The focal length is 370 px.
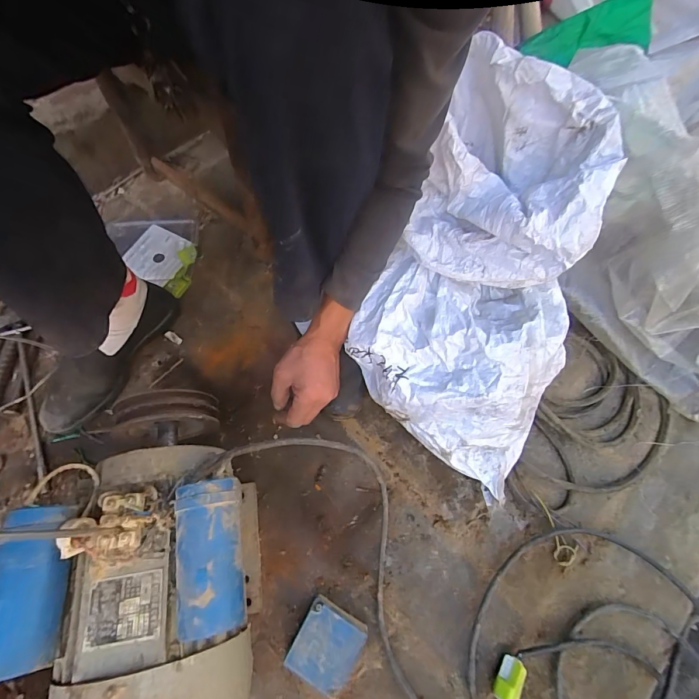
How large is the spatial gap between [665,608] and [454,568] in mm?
263

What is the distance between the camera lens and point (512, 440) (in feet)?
1.63

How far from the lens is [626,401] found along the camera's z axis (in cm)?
59.2

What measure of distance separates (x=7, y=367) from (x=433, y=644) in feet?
2.47

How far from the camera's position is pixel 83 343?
0.41 m

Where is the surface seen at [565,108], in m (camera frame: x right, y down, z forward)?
(0.246, -0.274, 0.417)

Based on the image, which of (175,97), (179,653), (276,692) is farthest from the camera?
(175,97)

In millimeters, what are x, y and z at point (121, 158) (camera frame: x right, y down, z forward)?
(-505, -423, 812)

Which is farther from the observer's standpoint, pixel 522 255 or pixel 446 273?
pixel 446 273

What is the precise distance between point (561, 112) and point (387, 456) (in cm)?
48.8

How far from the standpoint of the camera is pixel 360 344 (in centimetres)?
49.5

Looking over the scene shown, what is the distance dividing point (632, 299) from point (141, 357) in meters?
0.78

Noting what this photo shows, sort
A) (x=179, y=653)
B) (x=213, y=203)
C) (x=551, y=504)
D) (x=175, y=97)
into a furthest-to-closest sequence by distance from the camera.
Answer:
1. (x=213, y=203)
2. (x=551, y=504)
3. (x=175, y=97)
4. (x=179, y=653)

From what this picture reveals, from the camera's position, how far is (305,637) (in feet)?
1.38

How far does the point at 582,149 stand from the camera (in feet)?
1.38

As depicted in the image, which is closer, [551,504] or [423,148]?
[423,148]

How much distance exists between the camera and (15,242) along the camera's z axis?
0.32 m

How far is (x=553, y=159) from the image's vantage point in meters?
0.46

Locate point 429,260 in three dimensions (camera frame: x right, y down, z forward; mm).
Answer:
(105, -117, 480)

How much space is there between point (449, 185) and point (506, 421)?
313 millimetres

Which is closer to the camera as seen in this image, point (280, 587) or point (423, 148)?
point (423, 148)

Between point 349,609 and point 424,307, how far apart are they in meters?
0.40

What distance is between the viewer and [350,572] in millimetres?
481
